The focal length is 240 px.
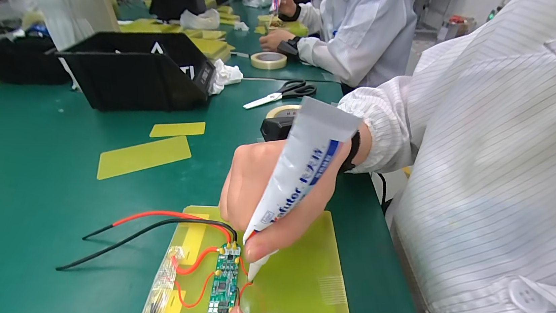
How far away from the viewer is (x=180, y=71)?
453 millimetres

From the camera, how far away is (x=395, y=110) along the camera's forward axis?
0.31 m

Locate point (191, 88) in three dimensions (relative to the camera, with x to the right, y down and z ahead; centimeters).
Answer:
(-17.2, -13.5, 48.0)

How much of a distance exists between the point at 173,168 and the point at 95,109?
0.854ft

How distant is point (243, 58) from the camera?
805 millimetres

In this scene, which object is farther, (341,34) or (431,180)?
(341,34)

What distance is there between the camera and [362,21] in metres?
0.67

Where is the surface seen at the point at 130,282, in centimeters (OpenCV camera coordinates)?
(-15.2, 12.9, 24.8)

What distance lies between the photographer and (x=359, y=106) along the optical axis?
297mm

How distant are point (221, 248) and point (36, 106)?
0.59 meters

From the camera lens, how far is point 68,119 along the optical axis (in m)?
0.48

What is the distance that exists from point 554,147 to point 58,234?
1.567ft

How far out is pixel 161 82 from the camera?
459 mm

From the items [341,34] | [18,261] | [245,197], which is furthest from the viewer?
[341,34]

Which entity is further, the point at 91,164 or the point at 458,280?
the point at 91,164

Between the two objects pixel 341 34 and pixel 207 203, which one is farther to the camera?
pixel 341 34

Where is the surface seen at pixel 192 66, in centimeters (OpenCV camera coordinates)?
(-19.0, -19.8, 53.3)

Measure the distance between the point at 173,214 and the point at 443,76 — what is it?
0.32 meters

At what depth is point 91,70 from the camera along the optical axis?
434 millimetres

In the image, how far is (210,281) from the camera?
0.596 feet

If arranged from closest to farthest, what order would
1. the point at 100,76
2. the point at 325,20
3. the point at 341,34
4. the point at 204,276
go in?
the point at 204,276 < the point at 100,76 < the point at 341,34 < the point at 325,20

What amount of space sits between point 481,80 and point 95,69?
56.2cm

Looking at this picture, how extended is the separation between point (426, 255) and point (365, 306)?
7.9cm
